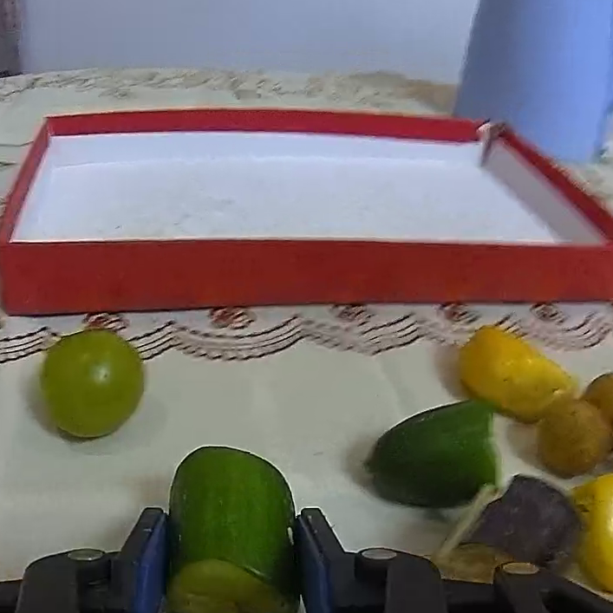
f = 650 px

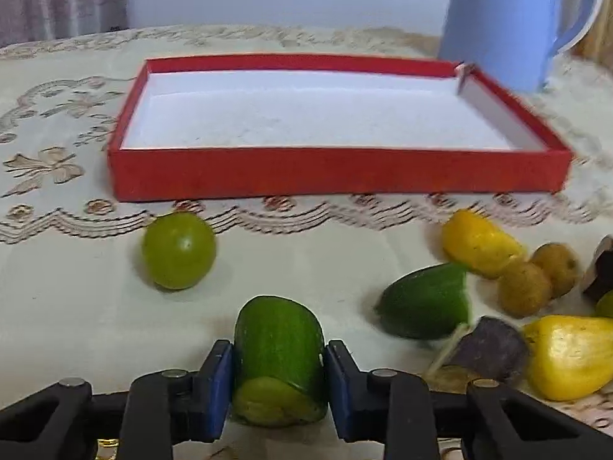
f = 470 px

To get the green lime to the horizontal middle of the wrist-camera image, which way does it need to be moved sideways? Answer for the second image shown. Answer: right
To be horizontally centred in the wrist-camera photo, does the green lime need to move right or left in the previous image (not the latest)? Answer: right
